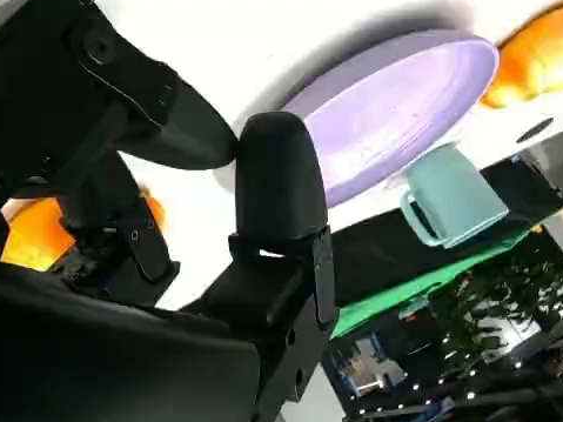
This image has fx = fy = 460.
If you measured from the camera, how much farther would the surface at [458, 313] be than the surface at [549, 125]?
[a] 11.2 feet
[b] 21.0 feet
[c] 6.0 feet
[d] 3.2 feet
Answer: [a]
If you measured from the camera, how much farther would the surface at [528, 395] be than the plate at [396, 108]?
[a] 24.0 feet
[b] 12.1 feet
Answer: [b]
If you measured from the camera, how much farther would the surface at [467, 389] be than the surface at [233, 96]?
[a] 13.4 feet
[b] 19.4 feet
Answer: [a]
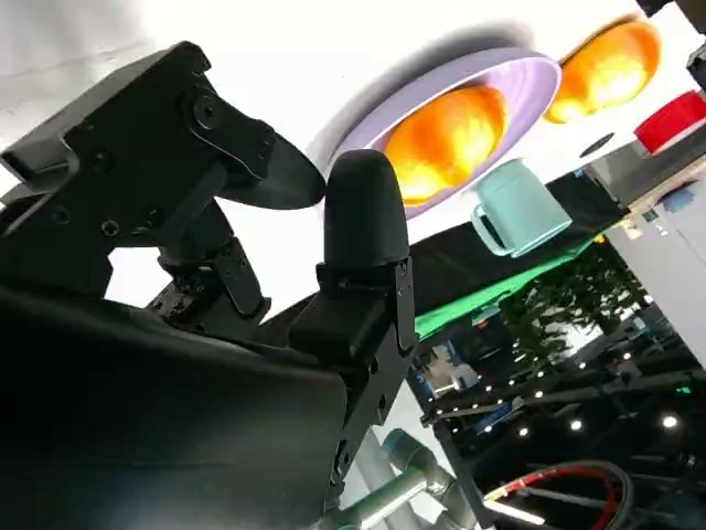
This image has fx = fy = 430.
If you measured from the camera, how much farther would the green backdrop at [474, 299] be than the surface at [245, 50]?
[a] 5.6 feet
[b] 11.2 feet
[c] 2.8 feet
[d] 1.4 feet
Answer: [c]
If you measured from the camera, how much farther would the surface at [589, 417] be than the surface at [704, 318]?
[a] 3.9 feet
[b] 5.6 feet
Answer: [b]
